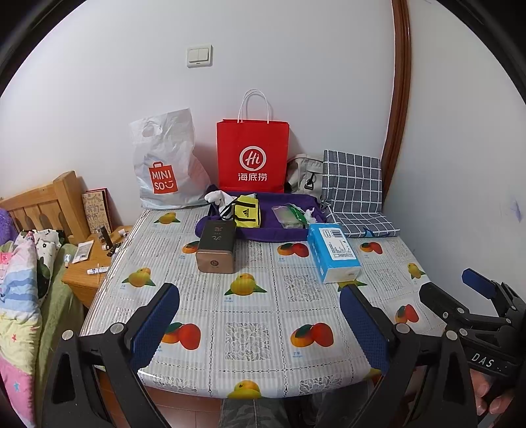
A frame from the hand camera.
From the viewpoint of the camera, is the stiff red bag at x=252, y=149 to the right or left of the white Miniso bag at x=172, y=178?
a) right
b) left
Answer: a) right
Is the yellow pouch wider than what fits between fingers that open to 4 cm?
a) Yes
b) No
Answer: a) Yes
Relative to the white Miniso bag at x=172, y=178, how far left/right, up/down and forward/back is the yellow pouch at x=247, y=216, using the camera's directions?
a) right 22.5 cm / down 11.3 cm / forward 1.7 cm
b) left 22.5 cm / up 11.3 cm / forward 1.7 cm
c) left 22.5 cm / down 11.3 cm / forward 1.7 cm
d) right 22.5 cm / up 11.3 cm / forward 1.7 cm
Answer: a) right 22.5 cm / down 11.3 cm / forward 1.7 cm
Relative to where the yellow pouch is in the frame, is the stiff red bag at x=252, y=149 up or down?
a) down
b) up
Answer: b) up
